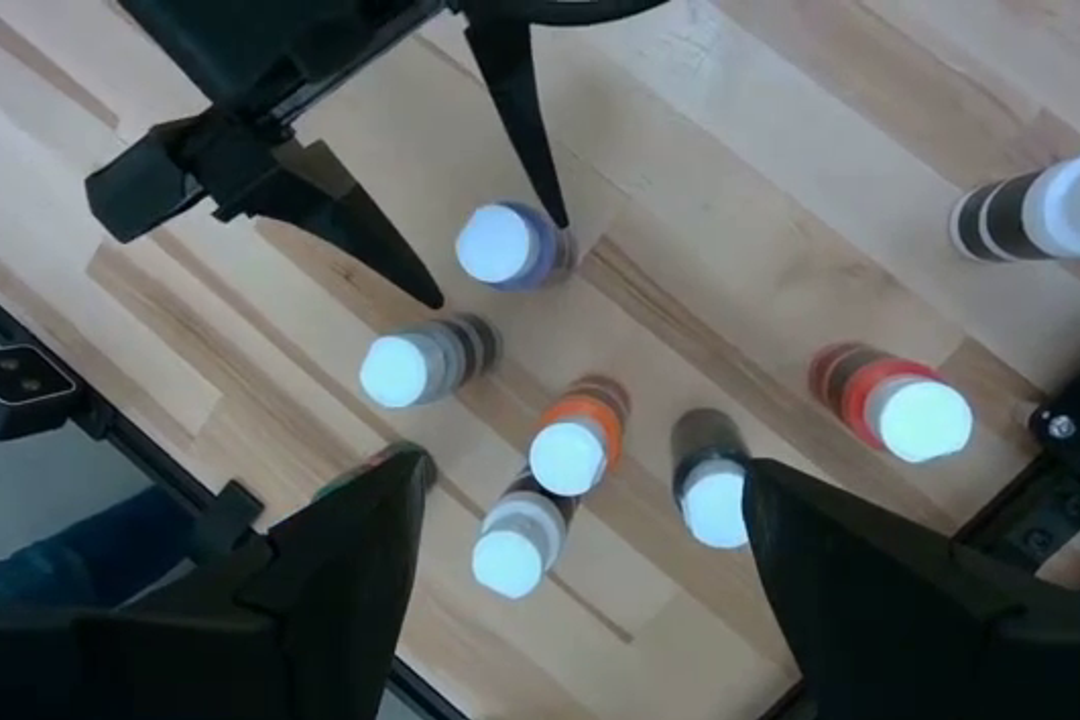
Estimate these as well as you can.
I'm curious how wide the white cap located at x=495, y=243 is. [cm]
approximately 2.7 centimeters
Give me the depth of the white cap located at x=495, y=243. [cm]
approximately 22.9 centimeters
